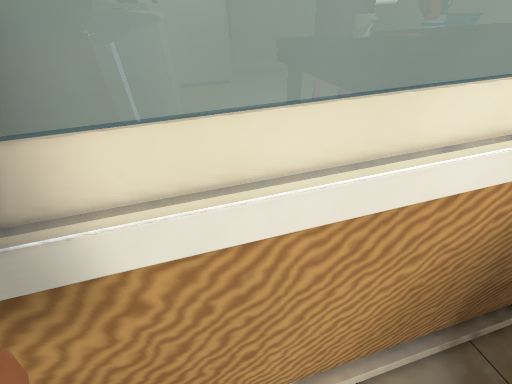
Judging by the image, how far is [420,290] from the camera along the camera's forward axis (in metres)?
0.49

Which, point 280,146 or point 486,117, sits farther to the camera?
point 486,117

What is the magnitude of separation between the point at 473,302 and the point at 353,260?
1.907 feet

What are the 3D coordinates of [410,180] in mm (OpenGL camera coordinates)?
(173, 13, -266)

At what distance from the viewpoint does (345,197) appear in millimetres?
253

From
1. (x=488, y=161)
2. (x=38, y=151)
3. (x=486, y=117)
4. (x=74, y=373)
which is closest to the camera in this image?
(x=38, y=151)

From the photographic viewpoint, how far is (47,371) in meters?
0.31

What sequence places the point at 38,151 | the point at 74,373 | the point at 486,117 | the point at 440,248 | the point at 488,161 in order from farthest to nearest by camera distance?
the point at 440,248 > the point at 74,373 > the point at 488,161 > the point at 486,117 > the point at 38,151

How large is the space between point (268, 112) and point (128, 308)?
0.27 metres

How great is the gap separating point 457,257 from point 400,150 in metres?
0.34

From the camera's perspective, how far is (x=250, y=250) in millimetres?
277

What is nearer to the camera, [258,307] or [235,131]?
[235,131]

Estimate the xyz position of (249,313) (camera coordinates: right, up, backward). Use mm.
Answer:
(-10, -186, -362)

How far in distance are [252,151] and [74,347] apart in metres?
0.33

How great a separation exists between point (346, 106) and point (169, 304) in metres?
0.30

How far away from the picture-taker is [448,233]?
38.1 centimetres

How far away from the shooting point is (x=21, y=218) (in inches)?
7.46

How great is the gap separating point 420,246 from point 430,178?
0.16 metres

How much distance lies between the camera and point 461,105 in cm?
24.2

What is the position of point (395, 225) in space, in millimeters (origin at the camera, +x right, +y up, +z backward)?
(193, -46, -327)

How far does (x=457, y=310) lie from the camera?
65.6cm

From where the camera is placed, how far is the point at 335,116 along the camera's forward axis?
0.691ft

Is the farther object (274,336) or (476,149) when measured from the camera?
(274,336)
